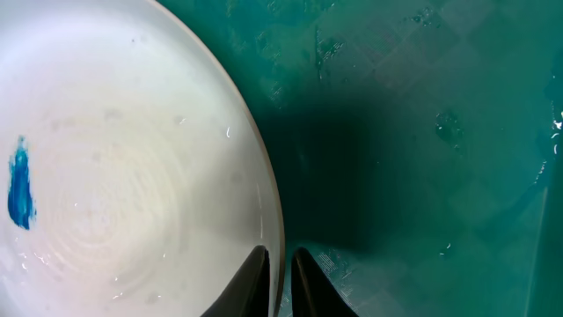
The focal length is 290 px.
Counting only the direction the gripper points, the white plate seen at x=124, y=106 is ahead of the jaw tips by 0.036 m.
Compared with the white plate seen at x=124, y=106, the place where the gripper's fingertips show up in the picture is lower.
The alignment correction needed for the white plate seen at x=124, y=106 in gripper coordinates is 0.060 m left and 0.043 m up.
